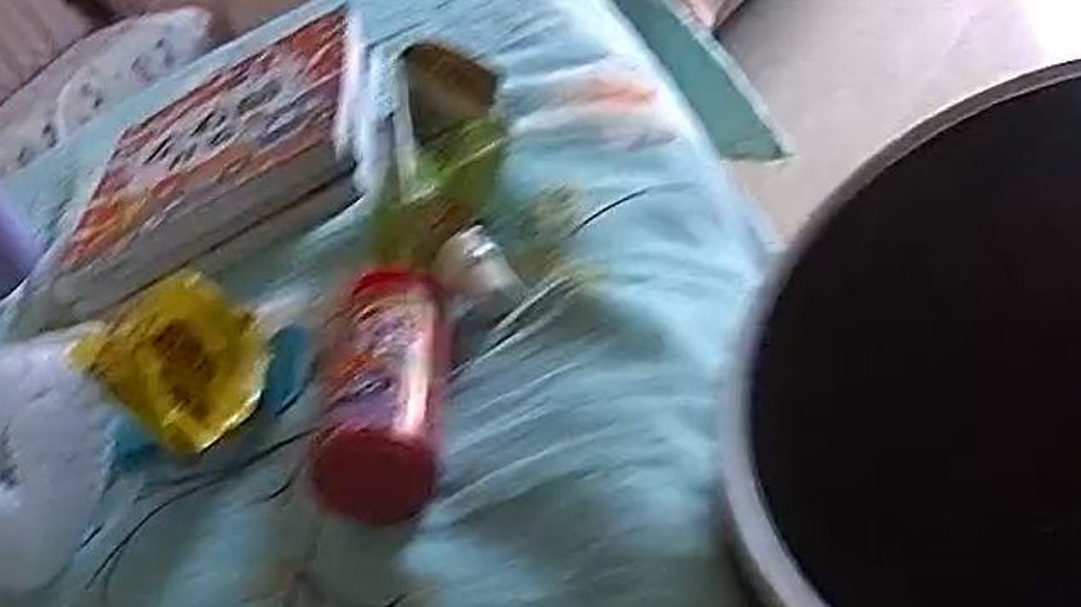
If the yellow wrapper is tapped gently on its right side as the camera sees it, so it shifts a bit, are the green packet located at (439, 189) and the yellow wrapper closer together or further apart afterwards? further apart
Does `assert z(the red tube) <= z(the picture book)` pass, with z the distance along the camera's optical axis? yes
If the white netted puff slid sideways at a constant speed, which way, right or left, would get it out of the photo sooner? left
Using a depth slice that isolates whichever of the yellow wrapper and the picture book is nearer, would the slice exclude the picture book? yes
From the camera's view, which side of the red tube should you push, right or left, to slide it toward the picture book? right
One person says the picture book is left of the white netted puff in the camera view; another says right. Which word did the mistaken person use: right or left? left
